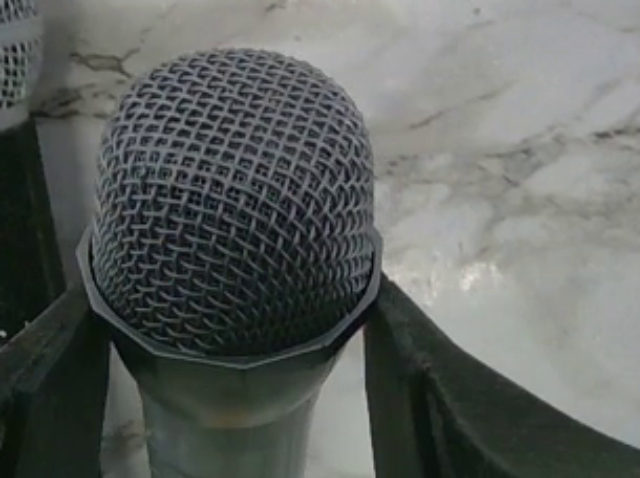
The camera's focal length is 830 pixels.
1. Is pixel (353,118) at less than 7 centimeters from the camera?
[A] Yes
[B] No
B
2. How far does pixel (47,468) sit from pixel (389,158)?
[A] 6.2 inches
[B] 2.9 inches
A
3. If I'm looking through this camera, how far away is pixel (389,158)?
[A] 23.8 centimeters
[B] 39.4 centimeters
A
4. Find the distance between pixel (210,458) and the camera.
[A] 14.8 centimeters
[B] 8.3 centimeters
A
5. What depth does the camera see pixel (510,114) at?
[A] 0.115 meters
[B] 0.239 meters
B
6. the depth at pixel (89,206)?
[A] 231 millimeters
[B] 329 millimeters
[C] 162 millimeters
A
